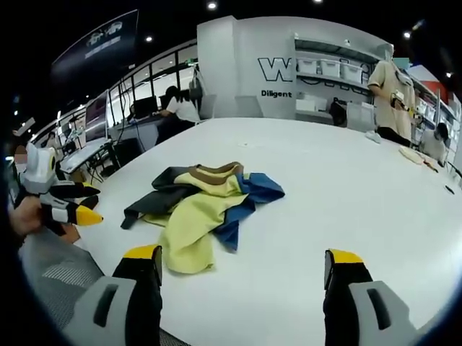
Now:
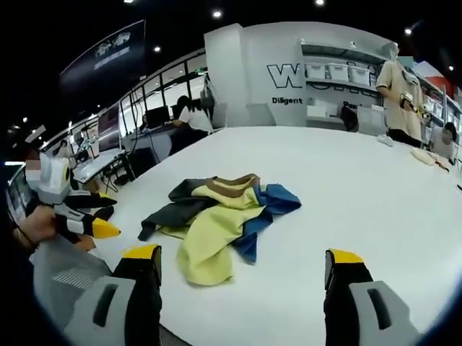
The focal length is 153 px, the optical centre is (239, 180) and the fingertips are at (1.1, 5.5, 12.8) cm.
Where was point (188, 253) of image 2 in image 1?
[169, 240]
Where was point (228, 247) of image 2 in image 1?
[209, 234]
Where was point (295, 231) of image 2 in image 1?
[278, 219]
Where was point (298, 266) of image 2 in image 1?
[281, 255]
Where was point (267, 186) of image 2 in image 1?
[250, 175]
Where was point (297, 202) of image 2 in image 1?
[280, 192]
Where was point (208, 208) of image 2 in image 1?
[190, 196]
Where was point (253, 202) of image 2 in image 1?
[236, 190]
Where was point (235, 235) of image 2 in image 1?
[217, 222]
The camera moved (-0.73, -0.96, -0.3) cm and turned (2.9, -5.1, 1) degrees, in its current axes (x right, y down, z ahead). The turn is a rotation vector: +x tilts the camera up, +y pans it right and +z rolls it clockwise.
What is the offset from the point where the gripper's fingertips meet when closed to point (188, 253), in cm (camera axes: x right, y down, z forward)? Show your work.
Same point in image 1: (169, 240)
Lens distortion: too large to triangulate
Estimated depth ≈ 19.8 cm
Right of the camera ≈ -7.5 cm
Down from the camera ≈ 10.8 cm
From the fingertips = (right, down, depth) - fingertips = (-7.5, 10.8, 19.8) - (1.1, 5.5, 12.8) = (-8.6, 5.3, 7.0) cm
Between the fingers? no
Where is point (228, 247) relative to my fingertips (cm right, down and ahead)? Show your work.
Same point in image 1: (209, 234)
Lens distortion: small
Without the rotation = (209, 234) rotated by (-2.9, 5.1, -1) degrees = (224, 242)
Shift in y = 242 - 247 = -5 px, too small to triangulate
Estimated depth ≈ 23.9 cm
Right of the camera ≈ -1.9 cm
Down from the camera ≈ 11.3 cm
From the fingertips = (right, down, depth) - fingertips = (-1.9, 11.3, 23.9) - (1.1, 5.5, 12.8) = (-3.0, 5.8, 11.1) cm
Between the fingers? no
